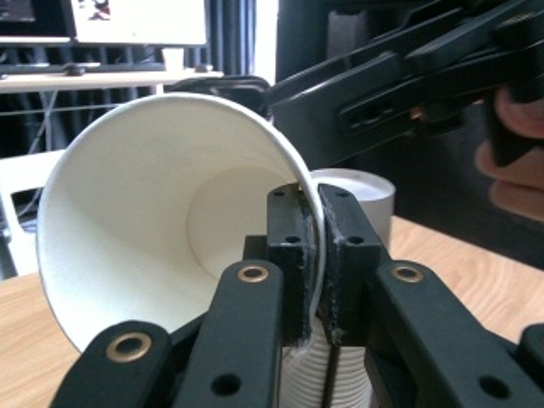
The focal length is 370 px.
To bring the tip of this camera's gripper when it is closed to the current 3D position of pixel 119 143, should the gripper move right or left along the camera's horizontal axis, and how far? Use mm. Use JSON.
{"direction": "left", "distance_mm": 63}

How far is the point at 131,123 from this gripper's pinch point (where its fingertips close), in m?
0.07

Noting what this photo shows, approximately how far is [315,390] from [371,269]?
18.0 centimetres

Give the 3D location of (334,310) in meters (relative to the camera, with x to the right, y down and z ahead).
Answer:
(0.013, 0.023, 0.080)

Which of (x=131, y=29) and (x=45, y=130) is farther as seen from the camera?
(x=45, y=130)

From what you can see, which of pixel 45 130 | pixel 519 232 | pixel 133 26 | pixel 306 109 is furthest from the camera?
pixel 45 130

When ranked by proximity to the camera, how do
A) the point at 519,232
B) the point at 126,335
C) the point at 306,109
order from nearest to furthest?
the point at 126,335
the point at 306,109
the point at 519,232

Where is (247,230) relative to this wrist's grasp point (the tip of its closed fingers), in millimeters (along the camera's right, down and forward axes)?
(-22, 5, 67)

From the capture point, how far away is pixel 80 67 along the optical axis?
1.39 m

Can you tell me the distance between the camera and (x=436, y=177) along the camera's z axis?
139.0 centimetres

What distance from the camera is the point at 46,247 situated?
0.385 feet

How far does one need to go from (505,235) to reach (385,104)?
138.2 cm

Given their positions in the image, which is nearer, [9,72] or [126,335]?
[126,335]

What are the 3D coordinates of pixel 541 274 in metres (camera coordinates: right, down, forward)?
(0.351, 0.092, 0.475)

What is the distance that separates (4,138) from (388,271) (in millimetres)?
2051

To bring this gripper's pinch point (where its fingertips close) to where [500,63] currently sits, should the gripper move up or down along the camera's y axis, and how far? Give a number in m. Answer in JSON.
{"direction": "up", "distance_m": 0.045}

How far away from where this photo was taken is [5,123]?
165.7cm

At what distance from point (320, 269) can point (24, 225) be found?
2059mm

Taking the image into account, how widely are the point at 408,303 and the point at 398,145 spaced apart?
4.978 feet

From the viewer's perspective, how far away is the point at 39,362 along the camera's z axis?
1.066ft

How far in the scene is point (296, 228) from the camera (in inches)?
3.34

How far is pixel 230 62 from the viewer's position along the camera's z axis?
2.18 meters

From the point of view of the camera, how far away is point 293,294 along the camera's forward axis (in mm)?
79

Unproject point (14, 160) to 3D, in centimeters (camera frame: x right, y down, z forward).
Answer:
(-106.8, -18.0, 152.6)

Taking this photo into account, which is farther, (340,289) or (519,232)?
(519,232)

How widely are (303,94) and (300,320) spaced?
65 mm

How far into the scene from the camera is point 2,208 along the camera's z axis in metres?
1.55
